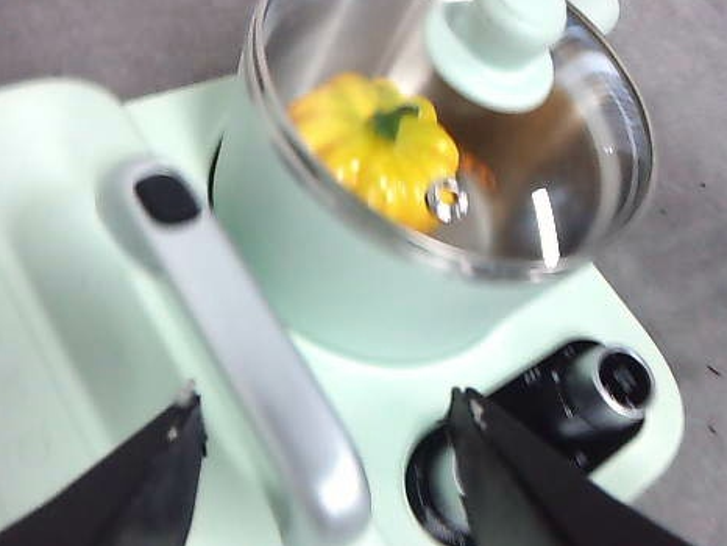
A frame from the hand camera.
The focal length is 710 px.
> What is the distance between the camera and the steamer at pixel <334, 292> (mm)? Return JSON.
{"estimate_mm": 255}
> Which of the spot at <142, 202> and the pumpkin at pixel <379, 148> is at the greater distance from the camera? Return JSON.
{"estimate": "pumpkin at pixel <379, 148>"}
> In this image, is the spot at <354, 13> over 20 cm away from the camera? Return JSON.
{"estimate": true}
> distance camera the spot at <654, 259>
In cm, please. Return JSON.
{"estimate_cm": 46.6}
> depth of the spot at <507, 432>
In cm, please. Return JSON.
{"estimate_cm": 10.3}
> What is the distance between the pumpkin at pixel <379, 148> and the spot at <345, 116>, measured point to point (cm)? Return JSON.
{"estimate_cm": 2.0}
